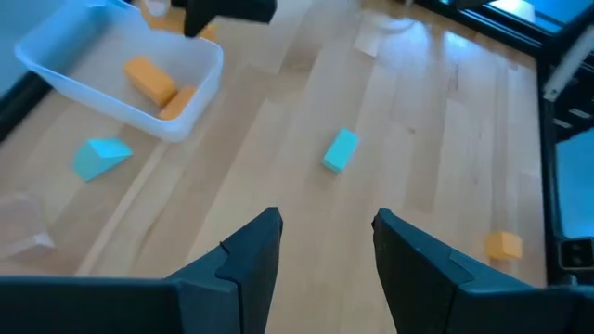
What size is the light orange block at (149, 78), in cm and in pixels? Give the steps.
Physical size: about 7.0 cm
Edges: (131, 60), (170, 99)
Size in pixels = sqrt((170 - 131)^2 + (99 - 60)^2) = 55 px
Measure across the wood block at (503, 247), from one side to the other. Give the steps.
Physical size: about 3.6 cm
Edges: (503, 232), (503, 259)
Size in pixels = 259 - 232 = 27 px
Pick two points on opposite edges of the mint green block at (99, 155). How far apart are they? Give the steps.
Physical size: about 3.7 cm
Edges: (90, 139), (107, 169)
Size in pixels = sqrt((107 - 90)^2 + (169 - 139)^2) = 34 px
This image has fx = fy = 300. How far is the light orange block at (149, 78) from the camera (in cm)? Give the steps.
Distance = focal length * physical size / size in pixels = 300 * 7.0 / 55 = 38.2 cm
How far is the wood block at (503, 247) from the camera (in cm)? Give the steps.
Distance = focal length * physical size / size in pixels = 300 * 3.6 / 27 = 40.0 cm
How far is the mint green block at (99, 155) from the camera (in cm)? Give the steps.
Distance = focal length * physical size / size in pixels = 300 * 3.7 / 34 = 32.6 cm
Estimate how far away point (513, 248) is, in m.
0.399
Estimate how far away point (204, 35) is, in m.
0.440
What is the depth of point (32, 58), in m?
0.331
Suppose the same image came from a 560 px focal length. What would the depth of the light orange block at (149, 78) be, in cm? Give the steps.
Distance = focal length * physical size / size in pixels = 560 * 7.0 / 55 = 71.3 cm
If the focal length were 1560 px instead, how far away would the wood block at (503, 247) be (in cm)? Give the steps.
Distance = focal length * physical size / size in pixels = 1560 * 3.6 / 27 = 208.0 cm
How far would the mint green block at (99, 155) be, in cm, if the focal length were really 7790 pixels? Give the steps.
Distance = focal length * physical size / size in pixels = 7790 * 3.7 / 34 = 847.7 cm
